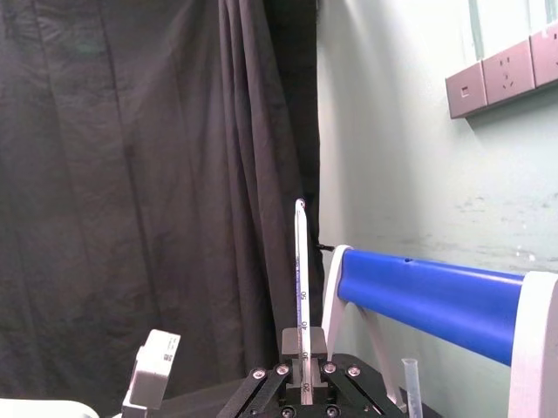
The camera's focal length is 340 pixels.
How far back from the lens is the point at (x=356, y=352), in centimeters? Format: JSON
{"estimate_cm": 122.1}
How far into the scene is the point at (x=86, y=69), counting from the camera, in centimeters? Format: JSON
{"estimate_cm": 108.9}
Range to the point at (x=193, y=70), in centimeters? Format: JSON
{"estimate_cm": 113.9}
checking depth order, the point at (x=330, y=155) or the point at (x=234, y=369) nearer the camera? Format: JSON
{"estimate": "point at (x=234, y=369)"}
